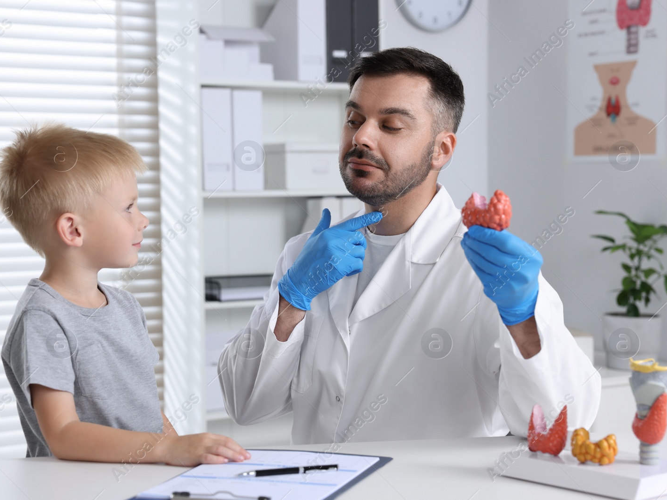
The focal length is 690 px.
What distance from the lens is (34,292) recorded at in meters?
1.07

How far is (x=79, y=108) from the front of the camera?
97.9 inches

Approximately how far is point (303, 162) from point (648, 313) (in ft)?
4.33

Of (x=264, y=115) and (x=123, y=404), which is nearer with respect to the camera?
(x=123, y=404)

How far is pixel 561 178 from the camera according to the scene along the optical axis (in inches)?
109

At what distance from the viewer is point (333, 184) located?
259 cm

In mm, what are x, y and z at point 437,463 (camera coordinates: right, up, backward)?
(145, -298, -965)

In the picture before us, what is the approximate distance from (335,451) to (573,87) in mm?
2129

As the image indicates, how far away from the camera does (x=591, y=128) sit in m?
2.61

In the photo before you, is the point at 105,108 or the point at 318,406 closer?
the point at 318,406

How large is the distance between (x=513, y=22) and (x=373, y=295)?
202cm

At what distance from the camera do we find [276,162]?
8.45 feet

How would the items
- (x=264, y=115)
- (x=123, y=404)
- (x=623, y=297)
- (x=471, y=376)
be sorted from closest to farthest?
(x=123, y=404), (x=471, y=376), (x=623, y=297), (x=264, y=115)

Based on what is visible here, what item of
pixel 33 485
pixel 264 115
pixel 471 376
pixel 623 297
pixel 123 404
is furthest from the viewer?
pixel 264 115

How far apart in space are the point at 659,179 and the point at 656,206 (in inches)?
3.6

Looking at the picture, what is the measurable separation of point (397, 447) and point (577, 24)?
7.13ft

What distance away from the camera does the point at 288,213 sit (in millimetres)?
2817

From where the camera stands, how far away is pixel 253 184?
251cm

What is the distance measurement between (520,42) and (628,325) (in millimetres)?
1335

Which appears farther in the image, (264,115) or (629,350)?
(264,115)

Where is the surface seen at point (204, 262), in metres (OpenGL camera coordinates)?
(-0.48, -0.05, -2.59)

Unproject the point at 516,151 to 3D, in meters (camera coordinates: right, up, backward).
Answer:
(0.80, 0.43, -3.03)

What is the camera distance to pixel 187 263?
2484 millimetres
